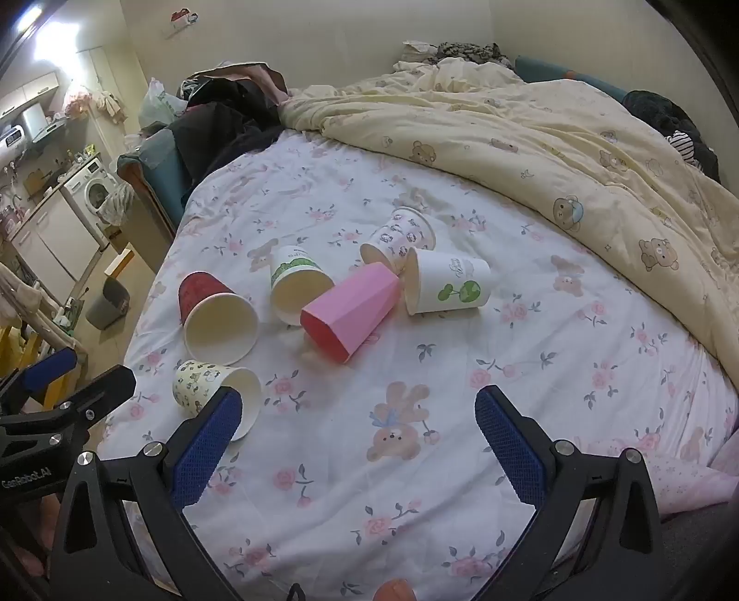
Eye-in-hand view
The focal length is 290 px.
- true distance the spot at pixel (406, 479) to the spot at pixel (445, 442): 0.045 m
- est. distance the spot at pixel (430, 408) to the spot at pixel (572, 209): 0.331 m
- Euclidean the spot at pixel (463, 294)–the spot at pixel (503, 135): 0.386 m
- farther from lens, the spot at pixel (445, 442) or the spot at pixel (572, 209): the spot at pixel (572, 209)
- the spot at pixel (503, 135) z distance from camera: 0.415 m
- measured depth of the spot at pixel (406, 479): 0.194 m
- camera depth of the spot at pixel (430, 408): 0.234 m
